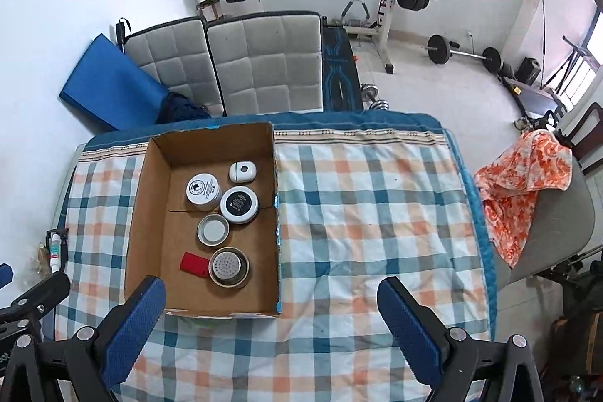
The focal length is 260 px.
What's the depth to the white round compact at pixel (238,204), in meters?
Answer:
Around 0.484 meters.
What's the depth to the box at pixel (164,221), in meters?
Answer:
Around 0.513 meters.
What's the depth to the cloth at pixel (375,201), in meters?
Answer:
Around 0.490 meters.
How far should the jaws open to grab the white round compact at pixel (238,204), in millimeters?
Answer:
I'd say 75 millimeters.
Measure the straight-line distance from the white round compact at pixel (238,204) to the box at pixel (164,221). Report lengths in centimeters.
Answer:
About 17.0 centimeters apart.
